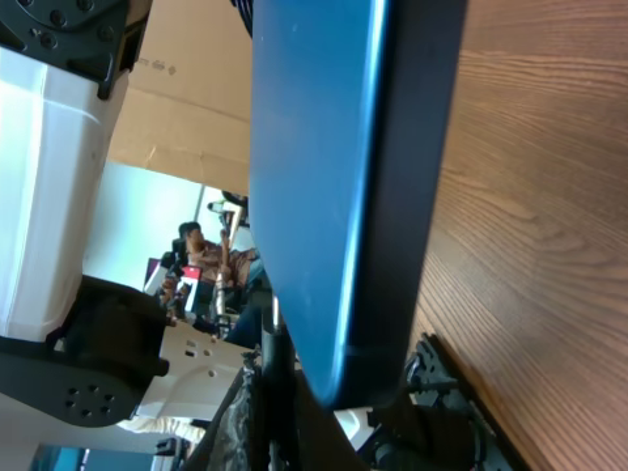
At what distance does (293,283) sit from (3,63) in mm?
206

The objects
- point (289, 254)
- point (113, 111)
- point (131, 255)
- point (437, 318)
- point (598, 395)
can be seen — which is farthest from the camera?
point (131, 255)

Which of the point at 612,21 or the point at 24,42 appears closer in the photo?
the point at 24,42

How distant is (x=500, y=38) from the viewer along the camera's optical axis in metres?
0.591

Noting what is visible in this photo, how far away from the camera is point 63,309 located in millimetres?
270

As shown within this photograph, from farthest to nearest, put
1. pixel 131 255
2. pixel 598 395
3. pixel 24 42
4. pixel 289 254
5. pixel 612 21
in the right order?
pixel 131 255 → pixel 612 21 → pixel 598 395 → pixel 24 42 → pixel 289 254

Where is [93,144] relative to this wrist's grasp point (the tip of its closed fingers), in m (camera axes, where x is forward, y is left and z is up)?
(0.122, 0.111, 0.083)

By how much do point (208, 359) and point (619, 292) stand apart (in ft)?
1.126

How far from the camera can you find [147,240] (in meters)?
3.492

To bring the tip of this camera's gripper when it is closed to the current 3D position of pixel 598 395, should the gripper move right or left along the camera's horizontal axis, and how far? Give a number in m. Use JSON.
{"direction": "right", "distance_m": 0.241}

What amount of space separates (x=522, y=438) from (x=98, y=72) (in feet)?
1.537

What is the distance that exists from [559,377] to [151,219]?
3463mm

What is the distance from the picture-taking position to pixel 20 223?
22.6 centimetres

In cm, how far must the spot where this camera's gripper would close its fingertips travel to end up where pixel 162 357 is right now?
25.3

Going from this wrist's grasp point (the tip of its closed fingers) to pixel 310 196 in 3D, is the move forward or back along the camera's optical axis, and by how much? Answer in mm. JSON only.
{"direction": "back", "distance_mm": 42}

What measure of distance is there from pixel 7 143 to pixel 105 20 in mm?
82

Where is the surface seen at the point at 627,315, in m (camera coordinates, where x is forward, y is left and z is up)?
(0.357, -0.253, -0.065)

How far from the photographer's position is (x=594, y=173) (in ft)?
1.353

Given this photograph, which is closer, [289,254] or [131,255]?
[289,254]

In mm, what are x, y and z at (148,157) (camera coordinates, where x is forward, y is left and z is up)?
(799, 320, 150)

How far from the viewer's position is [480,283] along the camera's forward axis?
522 mm

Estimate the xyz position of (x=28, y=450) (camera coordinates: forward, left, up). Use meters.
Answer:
(3.668, 2.591, -1.953)

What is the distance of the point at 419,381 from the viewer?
0.543m

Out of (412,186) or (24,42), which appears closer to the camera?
(412,186)

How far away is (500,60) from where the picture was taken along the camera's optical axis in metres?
0.580

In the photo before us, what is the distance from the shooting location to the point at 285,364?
0.080 metres

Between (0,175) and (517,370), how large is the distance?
469mm
